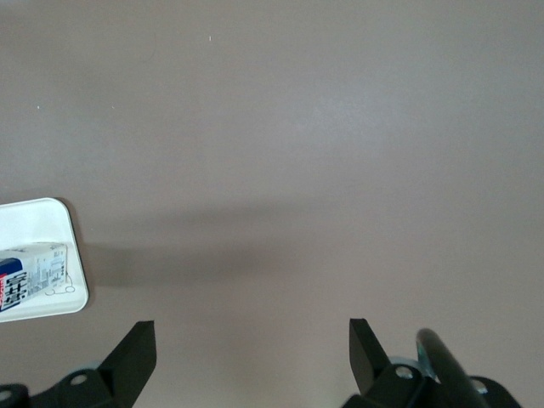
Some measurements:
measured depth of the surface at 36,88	22.5 in
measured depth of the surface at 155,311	24.5 in
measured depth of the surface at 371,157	22.0 in
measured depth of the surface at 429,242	22.7 in
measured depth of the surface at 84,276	24.3 in
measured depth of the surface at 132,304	24.5 in
